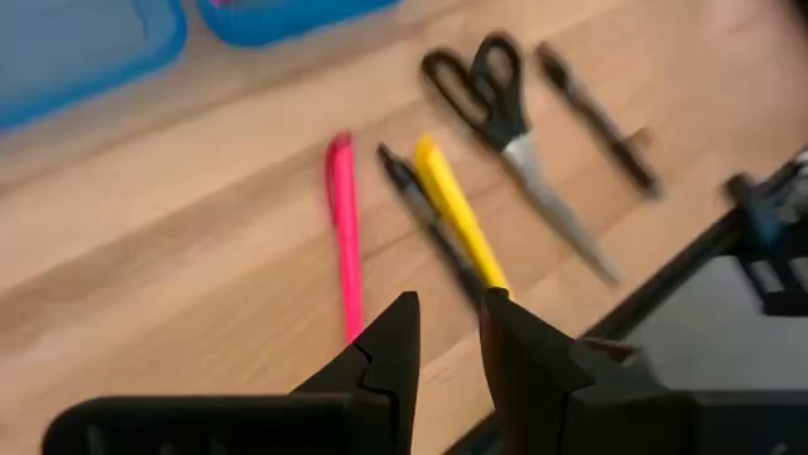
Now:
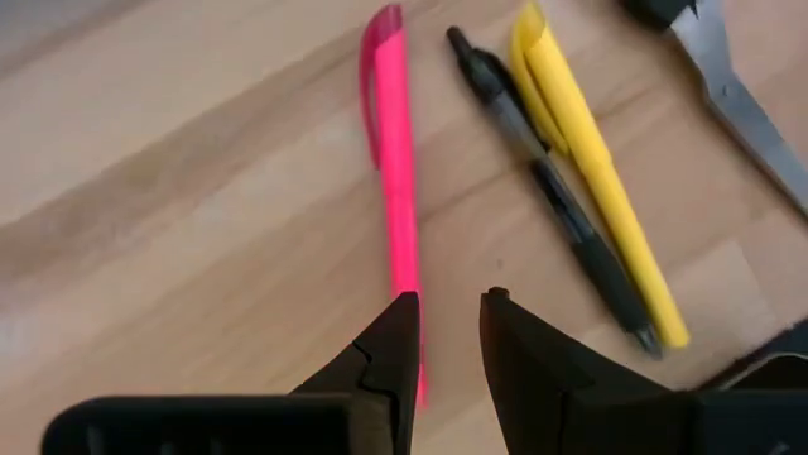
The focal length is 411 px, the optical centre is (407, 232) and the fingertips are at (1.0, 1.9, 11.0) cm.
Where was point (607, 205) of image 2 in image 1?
[476, 250]
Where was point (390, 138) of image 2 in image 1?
[345, 207]
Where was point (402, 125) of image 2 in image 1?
[351, 200]
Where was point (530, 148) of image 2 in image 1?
[429, 216]
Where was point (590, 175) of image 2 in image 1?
[465, 232]
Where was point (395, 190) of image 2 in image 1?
[348, 239]
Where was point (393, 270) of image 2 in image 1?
[344, 292]
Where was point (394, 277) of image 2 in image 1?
[344, 297]
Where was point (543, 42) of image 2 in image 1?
[435, 156]
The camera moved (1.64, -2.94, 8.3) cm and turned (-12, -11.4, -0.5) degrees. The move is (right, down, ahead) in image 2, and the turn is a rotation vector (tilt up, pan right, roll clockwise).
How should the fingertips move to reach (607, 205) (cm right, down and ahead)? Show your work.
Match in image 1: (476, 250)
Lens distortion: small
Corrected for the turn = (476, 250) rotated by (12, 11.4, 0.5) degrees = (566, 163)
Parallax in y = 163 - 205 = -42 px
Pixels from centre = 163 - 232 = -69 px
Depth = (focal length × move down - pixels from centre × move ahead) / parallax = (411 × (-2.94) - (-69) × 8.3) / (-42) = (-1208.34 - (-572.7)) / (-42) = -635.64 / (-42) = 15.1 cm
Right of the camera = (x - centre x) × depth / focal length = (607 - 407) × 15.1 / 411 = 7.3 cm
Down from the camera = (y - centre y) × depth / focal length = (205 - 232) × 15.1 / 411 = -1.0 cm
Offset = (right, down, depth) - fingertips = (7.3, -1.0, 15.1) - (1.0, 1.9, 11.0) = (6.3, -2.9, 4.1) cm
Is that point where the fingertips would close? no
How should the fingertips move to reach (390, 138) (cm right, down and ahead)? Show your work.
Match in image 1: (345, 207)
Lens distortion: small
Corrected for the turn = (345, 207) rotated by (12, 11.4, 0.5) degrees = (427, 118)
Parallax in x = 427 - 390 = 37 px
Pixels from centre = 427 - 407 = 20 px
Depth = (focal length × move right - pixels from centre × move ahead) / parallax = (411 × 1.64 - 20 × 8.3) / 37 = (674.04 - 166) / 37 = 508.04 / 37 = 13.7 cm
Right of the camera = (x - centre x) × depth / focal length = (390 - 407) × 13.7 / 411 = -0.6 cm
Down from the camera = (y - centre y) × depth / focal length = (138 - 232) × 13.7 / 411 = -3.1 cm
Offset = (right, down, depth) - fingertips = (-0.6, -3.1, 13.7) - (1.0, 1.9, 11.0) = (-1.6, -5.0, 2.7) cm
Is that point where the fingertips would close? no
